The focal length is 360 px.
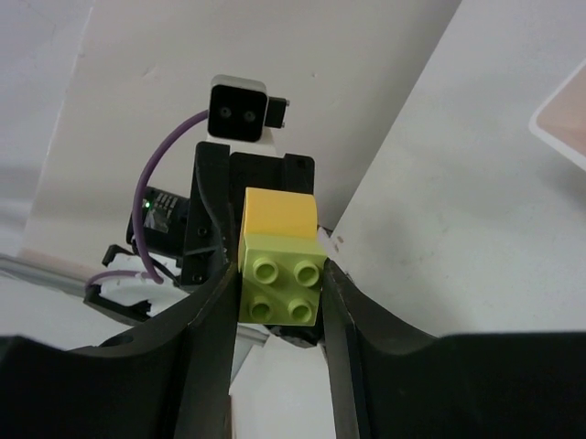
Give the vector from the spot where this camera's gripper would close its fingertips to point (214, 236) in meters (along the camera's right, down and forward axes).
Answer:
(-0.045, -0.010, 0.077)

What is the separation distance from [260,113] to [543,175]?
0.291 meters

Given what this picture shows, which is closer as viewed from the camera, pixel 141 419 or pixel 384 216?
pixel 141 419

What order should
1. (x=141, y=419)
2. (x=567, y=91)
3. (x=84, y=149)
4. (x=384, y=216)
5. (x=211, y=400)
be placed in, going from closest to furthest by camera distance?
(x=141, y=419) < (x=211, y=400) < (x=567, y=91) < (x=384, y=216) < (x=84, y=149)

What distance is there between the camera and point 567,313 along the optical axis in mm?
295

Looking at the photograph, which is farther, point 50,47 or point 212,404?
point 50,47

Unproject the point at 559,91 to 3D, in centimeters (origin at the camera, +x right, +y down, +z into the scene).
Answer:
(19.8, -9.7, 26.7)

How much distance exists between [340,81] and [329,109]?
0.183 ft

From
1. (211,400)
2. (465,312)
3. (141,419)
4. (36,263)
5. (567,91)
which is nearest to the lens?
(141,419)

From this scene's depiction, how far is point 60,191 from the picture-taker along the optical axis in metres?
0.675

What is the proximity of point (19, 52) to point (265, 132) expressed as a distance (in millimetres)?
587

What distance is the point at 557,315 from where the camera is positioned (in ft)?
0.990

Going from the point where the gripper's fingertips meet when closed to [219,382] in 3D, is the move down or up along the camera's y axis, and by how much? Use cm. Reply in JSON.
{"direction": "down", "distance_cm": 2.6}

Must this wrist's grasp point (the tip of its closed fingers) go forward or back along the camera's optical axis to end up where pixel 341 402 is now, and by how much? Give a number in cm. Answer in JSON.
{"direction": "back", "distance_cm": 6.1}

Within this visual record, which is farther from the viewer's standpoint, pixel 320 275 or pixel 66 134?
pixel 66 134

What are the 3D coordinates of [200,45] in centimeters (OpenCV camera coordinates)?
(-16.5, -31.1, 63.1)

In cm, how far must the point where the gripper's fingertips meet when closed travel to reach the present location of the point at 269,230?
1.7

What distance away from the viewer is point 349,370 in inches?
2.86

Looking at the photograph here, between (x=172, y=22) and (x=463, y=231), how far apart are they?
0.565 metres

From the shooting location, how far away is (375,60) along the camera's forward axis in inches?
27.79

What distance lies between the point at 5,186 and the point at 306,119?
1.958 feet

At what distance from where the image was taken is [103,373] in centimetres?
4.5

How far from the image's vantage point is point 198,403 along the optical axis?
8.0 cm

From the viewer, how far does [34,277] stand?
70.1 centimetres

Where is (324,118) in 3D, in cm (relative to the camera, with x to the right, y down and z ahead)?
(6.1, -21.1, 73.5)

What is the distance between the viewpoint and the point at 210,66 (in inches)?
25.44

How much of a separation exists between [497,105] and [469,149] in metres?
0.062
